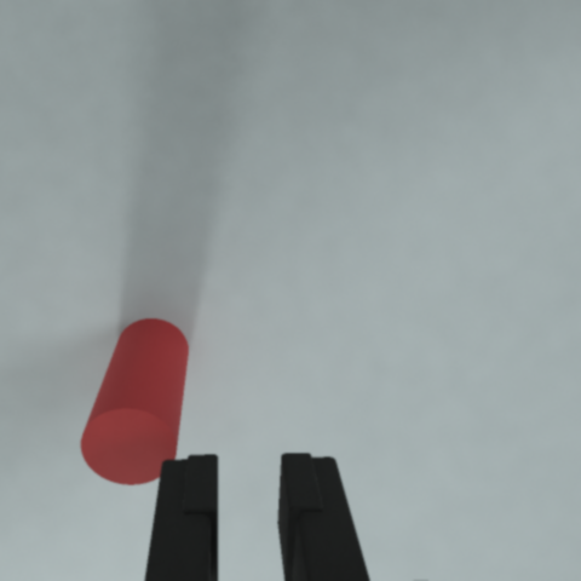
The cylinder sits 0.041 meters from the gripper's fingertips.
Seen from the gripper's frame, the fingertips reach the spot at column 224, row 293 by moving 0.006 meters to the left, 0.028 meters up and 0.076 meters forward.
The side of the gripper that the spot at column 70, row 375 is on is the left.
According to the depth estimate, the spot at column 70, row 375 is 0.223 meters from the camera.
